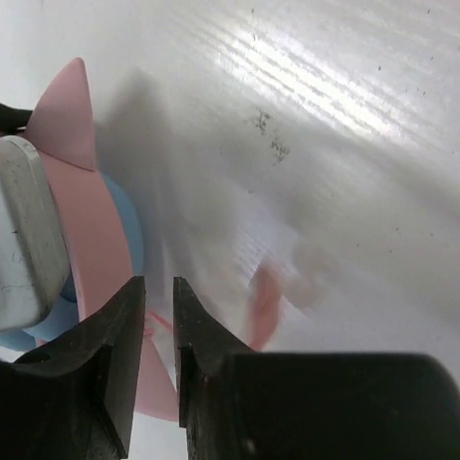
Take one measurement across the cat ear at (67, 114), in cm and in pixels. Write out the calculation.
True size ≈ 2.9 cm
Edge pixels: (31, 117), (91, 113)
Size in the image = √((91 − 31)² + (117 − 113)²) = 60 px
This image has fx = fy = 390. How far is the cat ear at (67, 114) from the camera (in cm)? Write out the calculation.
Depth = focal length × true size / size in the image = 390 × 2.9 / 60 = 18.9 cm
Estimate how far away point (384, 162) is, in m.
0.15
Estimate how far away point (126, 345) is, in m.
0.10
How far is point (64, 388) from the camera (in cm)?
4.6
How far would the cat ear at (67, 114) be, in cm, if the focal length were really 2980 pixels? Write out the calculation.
Depth = focal length × true size / size in the image = 2980 × 2.9 / 60 = 144.0 cm
